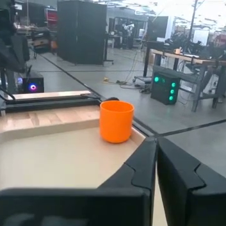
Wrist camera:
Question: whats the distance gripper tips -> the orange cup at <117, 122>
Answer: 398 millimeters

